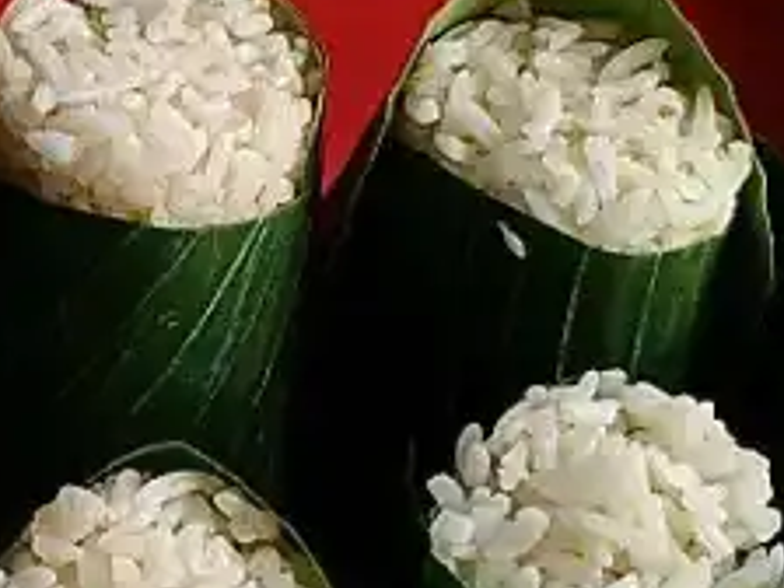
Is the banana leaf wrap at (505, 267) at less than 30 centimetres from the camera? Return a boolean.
False
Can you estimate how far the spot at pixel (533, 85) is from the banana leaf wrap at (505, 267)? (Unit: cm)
2.6
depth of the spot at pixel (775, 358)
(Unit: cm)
55.4
